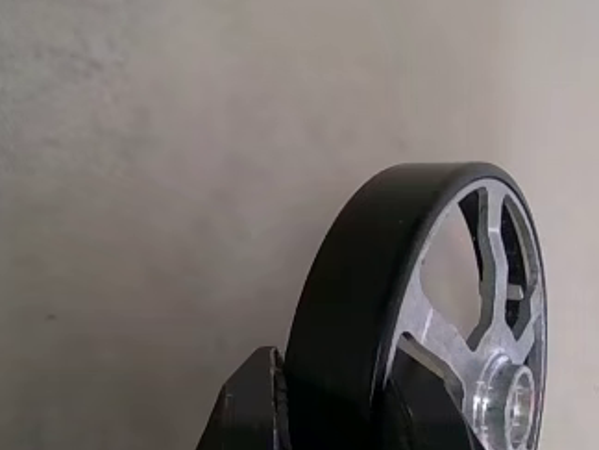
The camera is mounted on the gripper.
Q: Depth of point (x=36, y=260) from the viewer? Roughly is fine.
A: 10 cm
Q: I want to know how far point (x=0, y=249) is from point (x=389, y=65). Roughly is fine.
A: 10 cm
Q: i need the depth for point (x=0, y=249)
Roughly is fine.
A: 10 cm
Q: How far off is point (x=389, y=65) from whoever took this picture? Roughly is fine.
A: 17 cm
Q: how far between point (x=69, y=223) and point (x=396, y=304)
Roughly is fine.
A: 5 cm
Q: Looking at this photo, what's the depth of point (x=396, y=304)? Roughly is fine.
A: 9 cm
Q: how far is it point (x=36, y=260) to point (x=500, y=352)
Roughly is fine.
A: 8 cm
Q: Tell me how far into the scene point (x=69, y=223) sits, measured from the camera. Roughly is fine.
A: 10 cm
